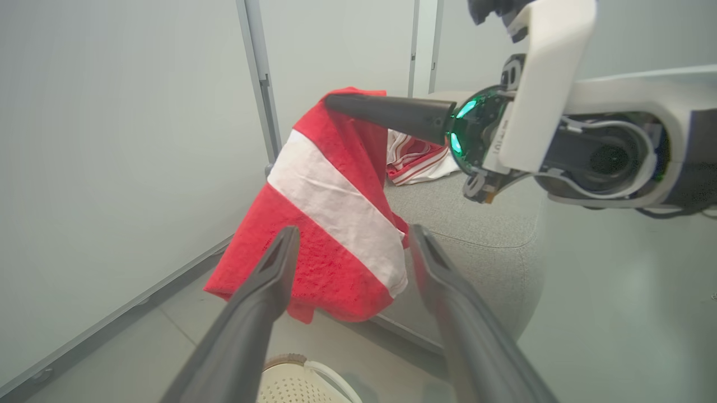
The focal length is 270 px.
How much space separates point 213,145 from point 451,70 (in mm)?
1190

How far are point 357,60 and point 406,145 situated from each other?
2.745ft

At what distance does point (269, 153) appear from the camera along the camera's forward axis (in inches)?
35.10

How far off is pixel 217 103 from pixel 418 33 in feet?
3.72

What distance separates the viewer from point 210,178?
736mm

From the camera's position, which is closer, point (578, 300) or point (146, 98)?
point (146, 98)

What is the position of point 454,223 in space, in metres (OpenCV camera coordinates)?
(0.145, 0.014, 0.418)

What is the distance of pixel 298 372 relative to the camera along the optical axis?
442 millimetres

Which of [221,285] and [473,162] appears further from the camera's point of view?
[221,285]

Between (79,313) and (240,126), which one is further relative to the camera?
(240,126)

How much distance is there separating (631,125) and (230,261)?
226 millimetres

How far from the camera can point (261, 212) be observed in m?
0.17

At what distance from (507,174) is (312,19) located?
0.98 m

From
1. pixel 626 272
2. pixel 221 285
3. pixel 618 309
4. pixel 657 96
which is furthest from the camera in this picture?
pixel 626 272

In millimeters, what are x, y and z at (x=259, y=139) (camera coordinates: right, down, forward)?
(-310, -229, 841)

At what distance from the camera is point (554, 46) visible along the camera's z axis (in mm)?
100

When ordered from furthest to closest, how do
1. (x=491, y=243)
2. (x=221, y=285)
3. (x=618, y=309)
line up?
1. (x=618, y=309)
2. (x=491, y=243)
3. (x=221, y=285)

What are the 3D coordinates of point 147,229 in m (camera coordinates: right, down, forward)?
(-0.500, 0.038, 0.631)

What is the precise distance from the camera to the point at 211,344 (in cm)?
6.3

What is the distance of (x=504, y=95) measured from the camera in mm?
133

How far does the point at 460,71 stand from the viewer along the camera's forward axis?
1.34 metres

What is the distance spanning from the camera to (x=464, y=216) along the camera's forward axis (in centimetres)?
42.2

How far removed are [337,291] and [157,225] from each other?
0.66 meters
